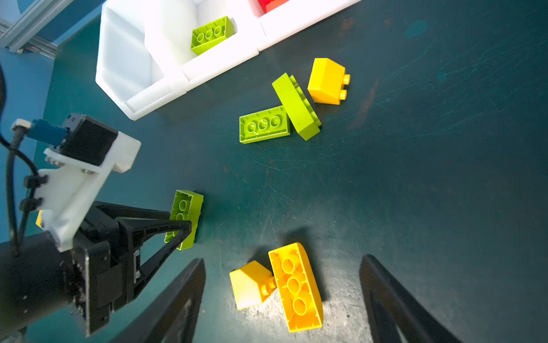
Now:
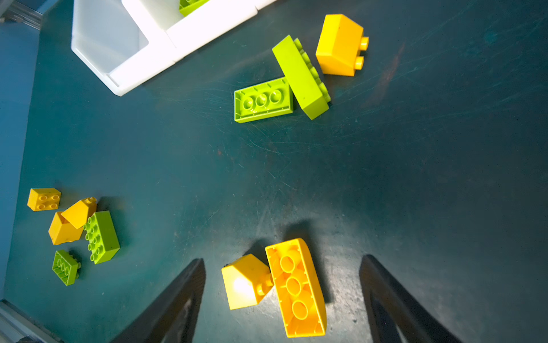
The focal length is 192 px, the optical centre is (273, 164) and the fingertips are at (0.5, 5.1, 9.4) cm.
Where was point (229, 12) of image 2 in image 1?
[235, 53]
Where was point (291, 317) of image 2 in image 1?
[292, 314]
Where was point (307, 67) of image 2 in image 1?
[301, 98]
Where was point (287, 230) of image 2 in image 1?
[287, 237]
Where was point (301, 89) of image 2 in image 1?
[296, 116]
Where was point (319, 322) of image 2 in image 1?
[317, 316]
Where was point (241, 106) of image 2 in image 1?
[245, 129]
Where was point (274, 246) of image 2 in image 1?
[276, 250]
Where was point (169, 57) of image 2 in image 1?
[182, 87]
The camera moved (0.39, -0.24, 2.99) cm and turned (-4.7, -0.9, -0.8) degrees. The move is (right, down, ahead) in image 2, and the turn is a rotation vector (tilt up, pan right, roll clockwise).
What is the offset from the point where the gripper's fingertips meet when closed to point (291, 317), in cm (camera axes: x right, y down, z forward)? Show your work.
In image 1: (292, 314)
Lens distortion: small
With the camera's turn undone = (292, 314) rotated by (4.7, 0.9, 0.8) degrees = (292, 291)
Shift in y = 291 - 317 = -26 px
Pixels from centre = 291 - 164 = 127 px
Depth = (focal length · move down - pixels from centre · move ahead) / shift = (192 · (-0.24) - 127 · 2.99) / (-26) = (-46.08 - 379.73) / (-26) = -425.81 / (-26) = 16.4 cm
Right of the camera ≈ 1.6 cm
Down from the camera ≈ 12.2 cm
From the fingertips = (right, down, depth) - fingertips = (1.6, 12.2, 16.4) - (0.5, 5.1, 9.4) = (1.1, 7.1, 7.0) cm
Between the fingers? no
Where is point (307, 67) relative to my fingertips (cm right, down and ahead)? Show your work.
In image 1: (301, 98)
Lens distortion: small, but non-square pixels can throw off triangulation
Estimated depth ≈ 16.1 cm
Right of the camera ≈ 2.9 cm
Down from the camera ≈ -7.5 cm
From the fingertips = (right, down, depth) - fingertips = (2.9, -7.5, 16.1) - (0.5, 5.1, 9.4) = (2.4, -12.6, 6.7) cm
Between the fingers? no
